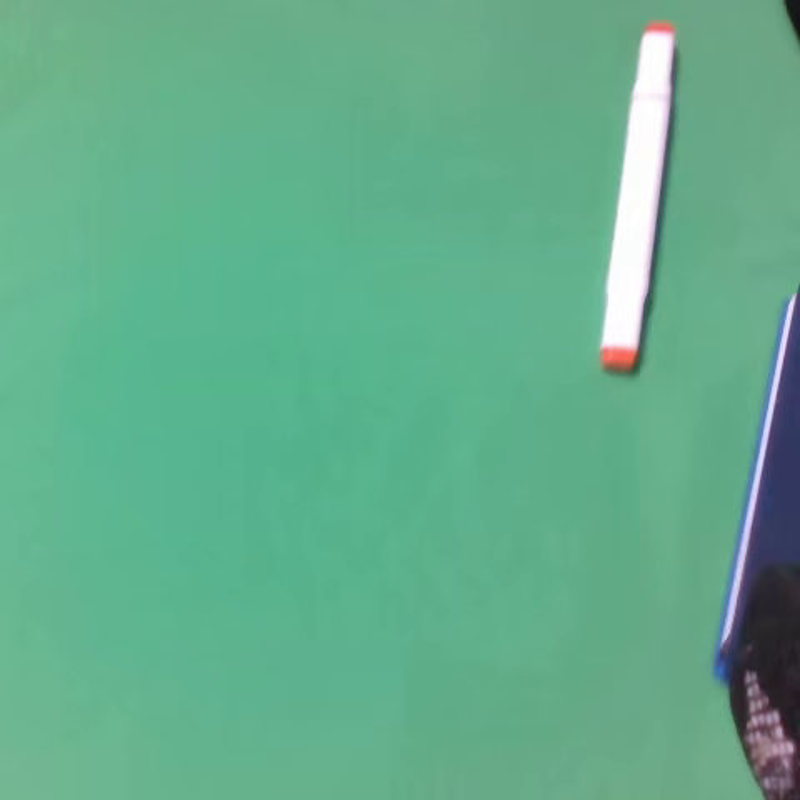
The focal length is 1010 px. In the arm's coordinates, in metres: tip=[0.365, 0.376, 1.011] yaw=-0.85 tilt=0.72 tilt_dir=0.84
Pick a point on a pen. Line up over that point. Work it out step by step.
Pen: pixel (634, 194)
Where the gripper would land: (361, 705)
Offset right in the image ≈ 0.119 m
Offset up in the image ≈ 0.200 m
Image right, in the arm's axes = (cos(yaw), sin(yaw)) = (cos(-0.85), sin(-0.85)) = (0.660, -0.751)
Image up, in the arm's axes = (-sin(yaw), cos(yaw)) = (0.751, 0.660)
Move = offset right · image right + offset up · image up = 0.119 · (0.660, -0.751) + 0.200 · (0.751, 0.660) = (0.229, 0.043) m
Goal = tip + move = (0.365, 0.376) + (0.229, 0.043) = (0.594, 0.419) m
Distance to move = √(0.229² + 0.043²) = 0.233 m
Lined up already (within 0.02 m)? 0.233 ≥ 0.02, so no
